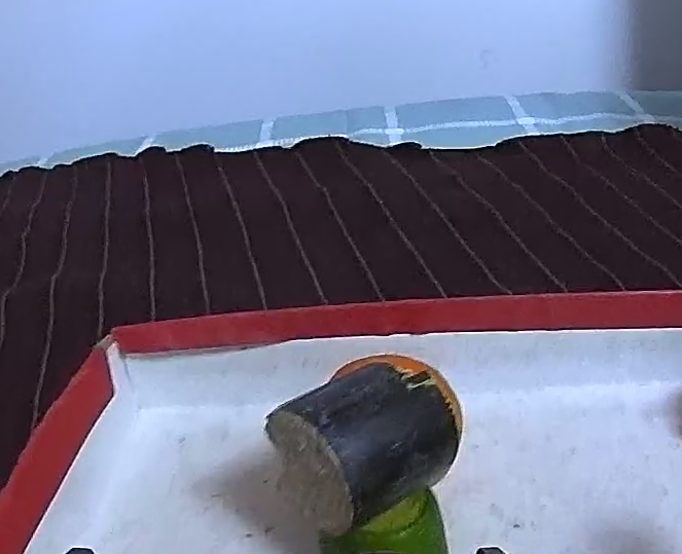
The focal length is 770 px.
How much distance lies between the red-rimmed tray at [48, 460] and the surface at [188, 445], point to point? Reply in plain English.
It's about 5.2cm.

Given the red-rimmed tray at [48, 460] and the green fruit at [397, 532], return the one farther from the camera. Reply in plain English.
The red-rimmed tray is farther.

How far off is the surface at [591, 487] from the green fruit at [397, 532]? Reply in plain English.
It's about 7.4cm.

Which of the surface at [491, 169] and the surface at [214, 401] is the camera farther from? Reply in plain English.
The more distant is the surface at [491, 169].

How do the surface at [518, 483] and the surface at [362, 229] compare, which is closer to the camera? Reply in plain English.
I'd say the surface at [518, 483].

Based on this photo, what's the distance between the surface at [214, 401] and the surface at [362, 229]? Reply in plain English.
Roughly 14.7cm in a straight line.

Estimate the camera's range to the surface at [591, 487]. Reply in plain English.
It's about 21.6cm away.

